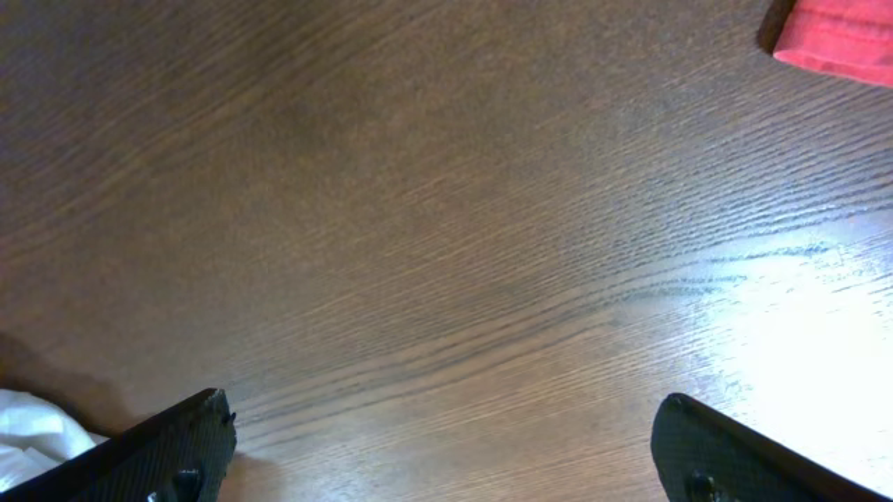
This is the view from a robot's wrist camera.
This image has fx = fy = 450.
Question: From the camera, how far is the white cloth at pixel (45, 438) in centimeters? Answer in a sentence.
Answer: The image puts the white cloth at a depth of 30.2 centimeters.

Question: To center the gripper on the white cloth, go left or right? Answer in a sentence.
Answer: Measured against the claw, the white cloth lies left.

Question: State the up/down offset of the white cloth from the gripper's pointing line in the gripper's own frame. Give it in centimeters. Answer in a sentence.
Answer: The gripper-frame vertical offset from the gripper line to the white cloth comes out to 17.0 centimeters down.

